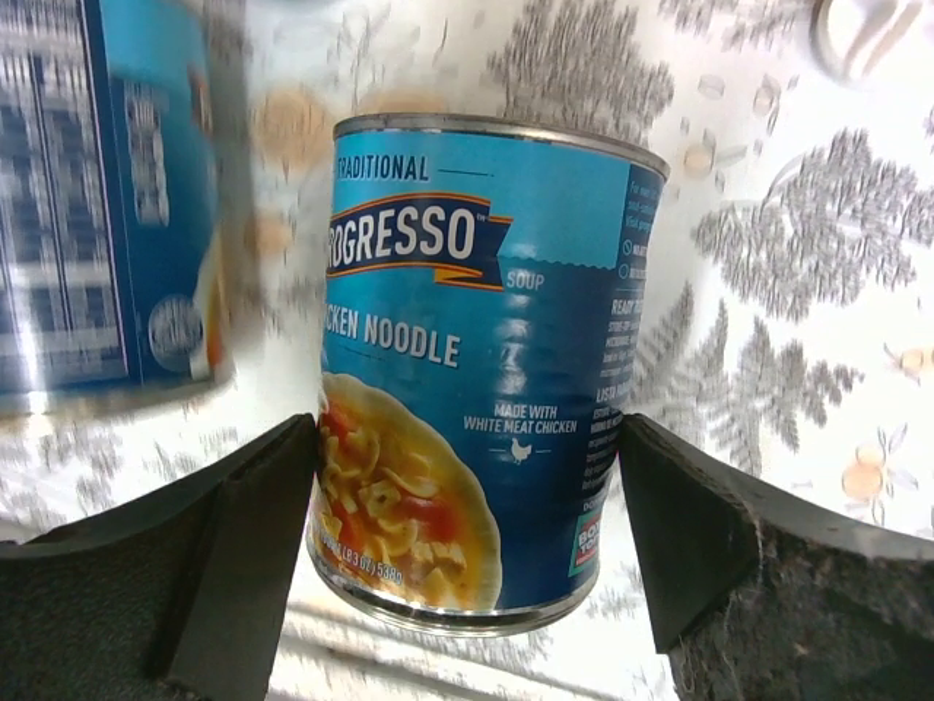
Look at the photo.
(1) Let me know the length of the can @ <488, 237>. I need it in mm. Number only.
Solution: 104
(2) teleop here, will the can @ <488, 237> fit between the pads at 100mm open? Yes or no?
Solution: Yes
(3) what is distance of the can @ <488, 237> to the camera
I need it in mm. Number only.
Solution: 109
